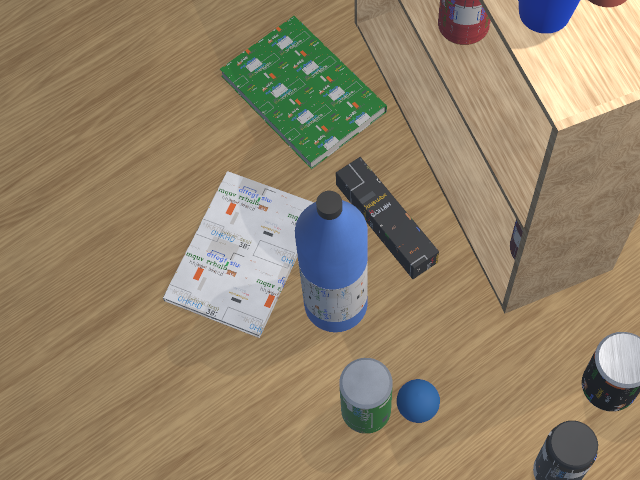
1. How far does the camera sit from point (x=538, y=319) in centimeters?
Depth: 161 centimeters.
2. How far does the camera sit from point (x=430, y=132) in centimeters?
Depth: 173 centimeters.
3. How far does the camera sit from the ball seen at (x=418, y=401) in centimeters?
Depth: 151 centimeters.
